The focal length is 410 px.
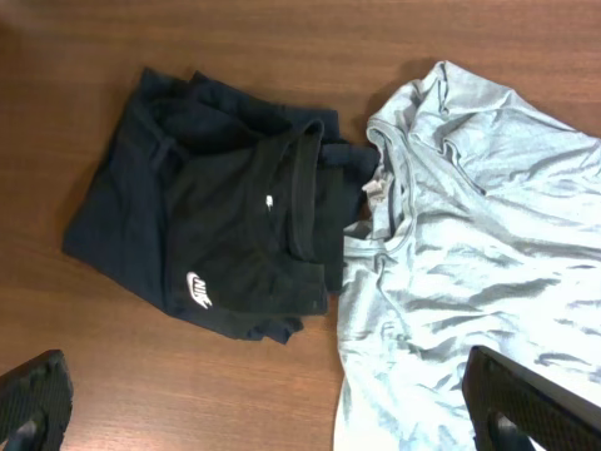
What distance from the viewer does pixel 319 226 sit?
1.375 ft

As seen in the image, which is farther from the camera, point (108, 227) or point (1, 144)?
point (1, 144)

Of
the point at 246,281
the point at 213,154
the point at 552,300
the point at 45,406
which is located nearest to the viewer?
the point at 45,406

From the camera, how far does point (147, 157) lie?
16.76 inches

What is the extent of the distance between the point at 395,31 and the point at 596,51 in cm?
22.4

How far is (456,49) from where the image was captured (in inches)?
19.31

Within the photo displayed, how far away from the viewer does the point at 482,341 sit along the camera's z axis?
449 mm

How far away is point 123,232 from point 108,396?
198mm

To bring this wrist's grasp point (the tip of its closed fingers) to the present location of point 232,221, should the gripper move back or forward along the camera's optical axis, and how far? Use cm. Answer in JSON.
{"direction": "forward", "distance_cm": 29.7}

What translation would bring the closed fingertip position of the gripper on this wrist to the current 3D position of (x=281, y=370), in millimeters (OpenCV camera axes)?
(-14, 128, 361)

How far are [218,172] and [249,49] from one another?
20.3 centimetres

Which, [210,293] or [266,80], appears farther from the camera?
[266,80]

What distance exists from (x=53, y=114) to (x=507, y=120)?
560mm

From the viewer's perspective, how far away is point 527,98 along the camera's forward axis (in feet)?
1.57

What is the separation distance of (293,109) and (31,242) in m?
0.37

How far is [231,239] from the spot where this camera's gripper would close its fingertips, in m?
0.30

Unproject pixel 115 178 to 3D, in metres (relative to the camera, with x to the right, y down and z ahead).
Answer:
(-0.212, -0.054, 0.451)

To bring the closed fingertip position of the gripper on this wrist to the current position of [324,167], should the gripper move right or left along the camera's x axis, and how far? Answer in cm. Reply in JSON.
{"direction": "right", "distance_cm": 3.3}

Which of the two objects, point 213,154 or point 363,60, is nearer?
point 213,154

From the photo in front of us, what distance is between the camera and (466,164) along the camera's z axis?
475 millimetres

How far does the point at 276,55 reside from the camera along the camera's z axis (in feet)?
1.65

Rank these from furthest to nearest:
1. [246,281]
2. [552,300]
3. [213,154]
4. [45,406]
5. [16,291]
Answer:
[16,291], [552,300], [213,154], [246,281], [45,406]

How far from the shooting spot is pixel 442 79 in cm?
48.0

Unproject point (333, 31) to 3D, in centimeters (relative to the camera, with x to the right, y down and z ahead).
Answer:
(4.0, -23.7, 50.2)

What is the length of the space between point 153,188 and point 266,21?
0.26 meters

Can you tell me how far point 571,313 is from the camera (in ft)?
1.47

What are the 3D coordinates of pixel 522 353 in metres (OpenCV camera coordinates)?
(0.234, 0.136, 0.445)
